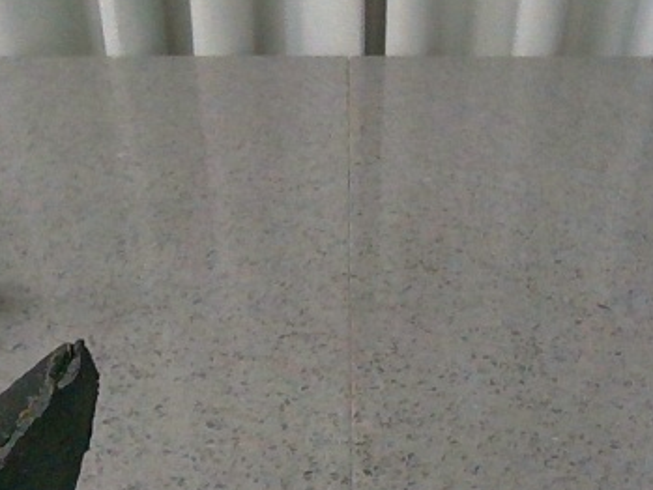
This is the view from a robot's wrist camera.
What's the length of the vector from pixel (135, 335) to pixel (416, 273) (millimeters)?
148 millimeters.
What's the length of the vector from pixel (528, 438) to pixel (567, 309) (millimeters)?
92 millimeters.
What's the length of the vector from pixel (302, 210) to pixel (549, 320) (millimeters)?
159 millimeters.
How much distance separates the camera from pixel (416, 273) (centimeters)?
40.0 centimeters.
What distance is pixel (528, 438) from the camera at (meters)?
0.310 meters.
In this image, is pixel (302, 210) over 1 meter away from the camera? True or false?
False.
